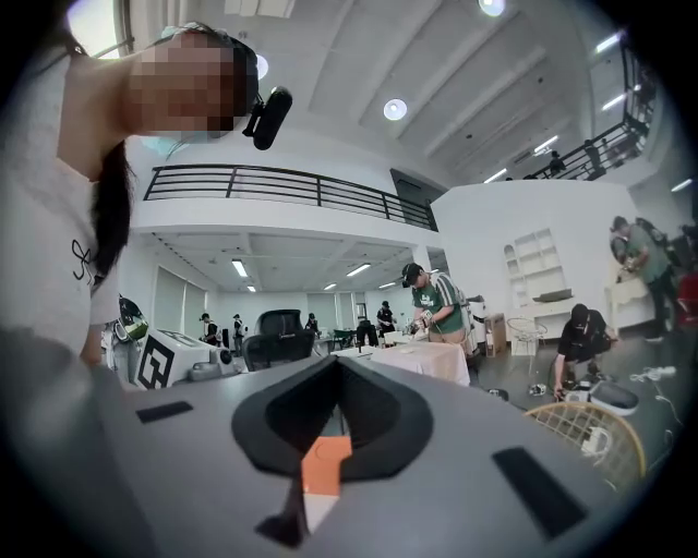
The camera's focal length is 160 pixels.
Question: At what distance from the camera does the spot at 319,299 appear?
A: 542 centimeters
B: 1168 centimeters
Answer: A

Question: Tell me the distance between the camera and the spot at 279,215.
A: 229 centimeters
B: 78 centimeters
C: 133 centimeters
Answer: A

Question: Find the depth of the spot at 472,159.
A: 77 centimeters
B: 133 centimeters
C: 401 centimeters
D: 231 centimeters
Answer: C

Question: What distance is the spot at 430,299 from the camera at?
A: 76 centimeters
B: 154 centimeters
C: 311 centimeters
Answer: B

